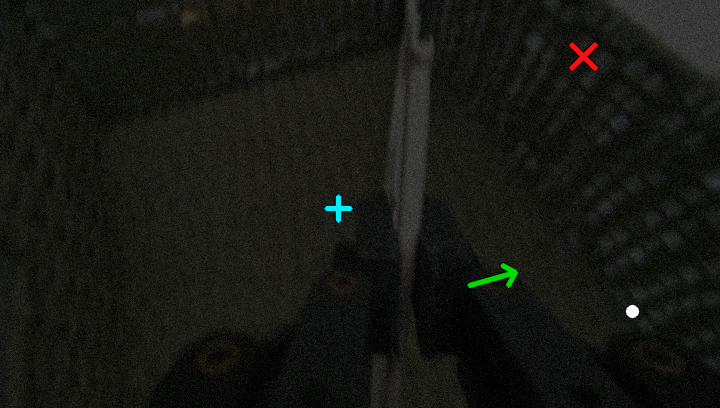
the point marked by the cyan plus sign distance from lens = 0.234 m
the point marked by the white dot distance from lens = 0.197 m
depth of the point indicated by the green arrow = 0.215 m
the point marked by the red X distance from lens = 0.170 m
